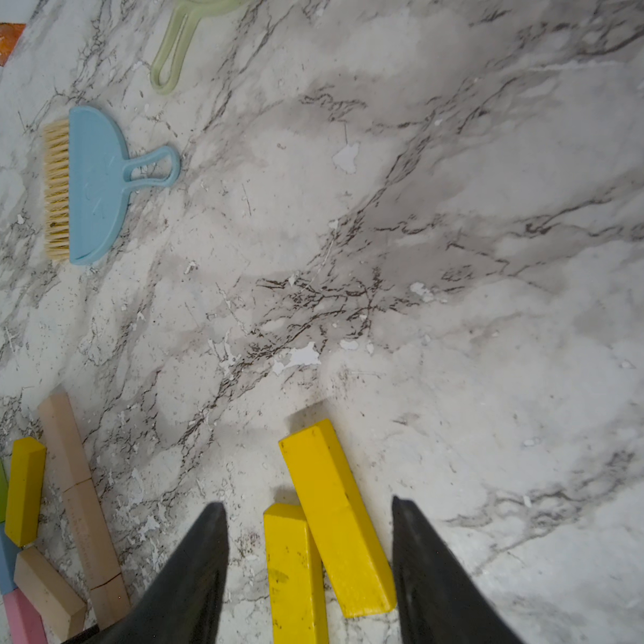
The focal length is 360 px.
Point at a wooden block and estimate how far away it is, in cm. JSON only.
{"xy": [44, 586], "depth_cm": 32.5}
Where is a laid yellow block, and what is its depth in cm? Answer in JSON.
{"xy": [292, 555], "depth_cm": 20.4}
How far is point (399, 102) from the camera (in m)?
0.187
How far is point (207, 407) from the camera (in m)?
0.250
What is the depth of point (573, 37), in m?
0.153
